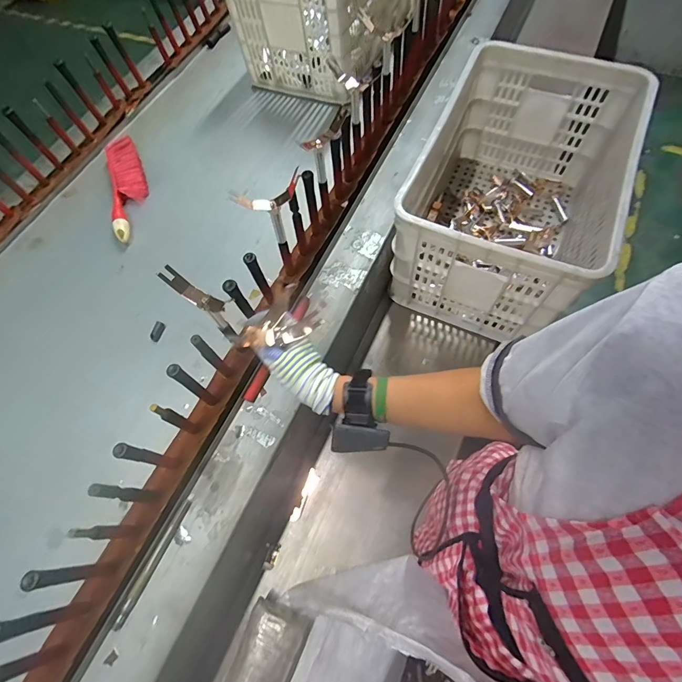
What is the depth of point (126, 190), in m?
0.833
